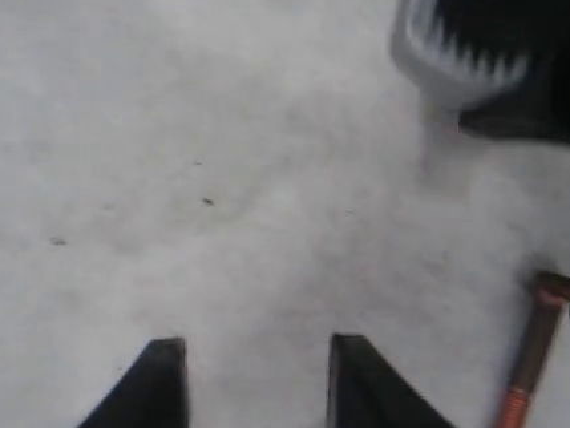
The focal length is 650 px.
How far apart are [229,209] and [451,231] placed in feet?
0.258

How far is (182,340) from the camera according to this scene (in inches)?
7.89

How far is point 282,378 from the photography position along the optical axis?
0.217m

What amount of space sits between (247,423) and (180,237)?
6.4cm

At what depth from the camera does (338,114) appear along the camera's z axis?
0.738 feet

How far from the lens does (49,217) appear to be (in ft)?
0.658

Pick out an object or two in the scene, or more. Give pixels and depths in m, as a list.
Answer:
- copper-coloured bolt (526, 370): 0.234 m

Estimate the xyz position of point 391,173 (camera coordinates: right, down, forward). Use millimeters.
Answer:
(37, -14, 229)

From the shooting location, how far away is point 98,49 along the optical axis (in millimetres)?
206

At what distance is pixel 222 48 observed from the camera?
0.216m

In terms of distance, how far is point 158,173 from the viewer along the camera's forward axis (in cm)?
20.9

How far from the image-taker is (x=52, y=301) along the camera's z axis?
0.657 ft

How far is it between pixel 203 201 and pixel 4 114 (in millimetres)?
67

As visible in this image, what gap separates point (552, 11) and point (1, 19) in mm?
156

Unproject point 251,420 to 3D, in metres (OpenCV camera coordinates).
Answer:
(-0.011, 0.067, 0.214)
